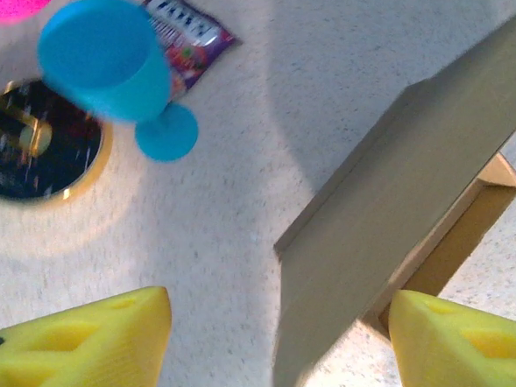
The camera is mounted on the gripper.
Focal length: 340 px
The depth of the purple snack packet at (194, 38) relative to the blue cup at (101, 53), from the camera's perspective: farther.
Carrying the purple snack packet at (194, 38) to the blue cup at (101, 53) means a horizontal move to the left in the frame.
